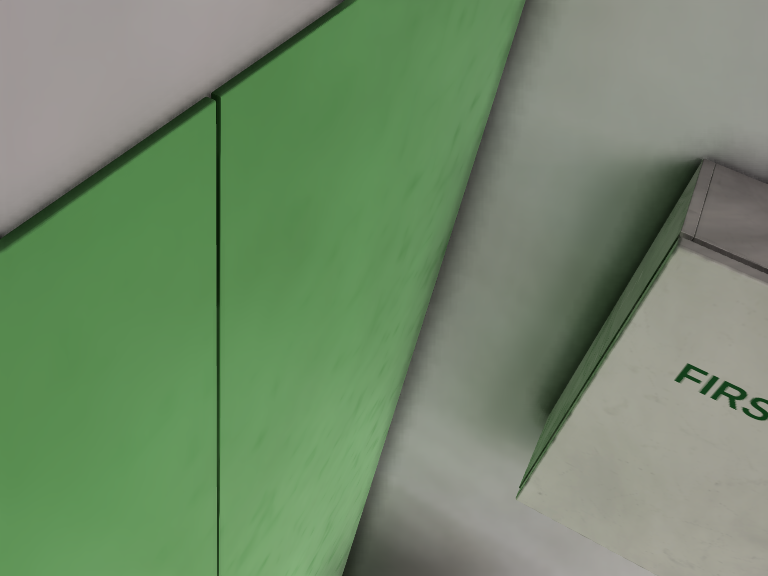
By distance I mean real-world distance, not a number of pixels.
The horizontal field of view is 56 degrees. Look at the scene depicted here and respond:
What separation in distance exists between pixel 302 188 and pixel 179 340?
0.349ft

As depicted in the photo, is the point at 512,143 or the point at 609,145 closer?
the point at 609,145

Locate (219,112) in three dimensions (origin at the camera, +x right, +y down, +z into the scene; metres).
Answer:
(-0.062, -0.067, 0.274)

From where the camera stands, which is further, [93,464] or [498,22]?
[498,22]

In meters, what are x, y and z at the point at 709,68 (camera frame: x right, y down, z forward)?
(0.293, -0.198, 0.651)

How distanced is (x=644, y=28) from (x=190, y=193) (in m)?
0.526

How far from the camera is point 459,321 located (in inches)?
39.27

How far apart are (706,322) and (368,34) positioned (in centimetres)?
42.4

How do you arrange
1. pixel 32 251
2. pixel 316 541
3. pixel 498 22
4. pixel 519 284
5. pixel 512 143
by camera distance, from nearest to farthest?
pixel 32 251
pixel 498 22
pixel 512 143
pixel 519 284
pixel 316 541

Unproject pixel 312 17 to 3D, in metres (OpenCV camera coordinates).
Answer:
(-0.031, -0.119, 0.318)

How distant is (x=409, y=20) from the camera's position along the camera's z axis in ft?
1.371

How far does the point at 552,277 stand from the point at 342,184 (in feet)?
1.629

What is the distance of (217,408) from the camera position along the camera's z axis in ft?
1.379

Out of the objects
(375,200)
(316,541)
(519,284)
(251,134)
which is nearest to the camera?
(251,134)

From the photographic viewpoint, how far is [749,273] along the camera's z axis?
0.592m

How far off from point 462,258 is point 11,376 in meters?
0.732

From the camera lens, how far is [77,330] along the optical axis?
251mm

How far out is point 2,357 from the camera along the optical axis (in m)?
0.221

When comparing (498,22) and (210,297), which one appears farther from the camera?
(498,22)

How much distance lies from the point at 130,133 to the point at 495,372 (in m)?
0.844

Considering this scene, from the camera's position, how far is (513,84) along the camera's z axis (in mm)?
746

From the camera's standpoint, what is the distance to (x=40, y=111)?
0.197 metres

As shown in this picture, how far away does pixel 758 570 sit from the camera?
0.800m
